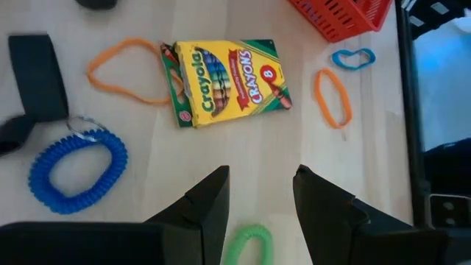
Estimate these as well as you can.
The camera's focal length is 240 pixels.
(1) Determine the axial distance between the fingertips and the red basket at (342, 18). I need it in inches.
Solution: 7.0 in
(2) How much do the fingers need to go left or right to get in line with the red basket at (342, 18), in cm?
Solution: Right by 9.9 cm
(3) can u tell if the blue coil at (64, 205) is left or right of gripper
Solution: Left
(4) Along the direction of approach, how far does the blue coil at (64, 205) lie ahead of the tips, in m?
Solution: 0.022 m
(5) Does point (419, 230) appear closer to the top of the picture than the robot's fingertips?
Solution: No
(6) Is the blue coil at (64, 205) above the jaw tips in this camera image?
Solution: No
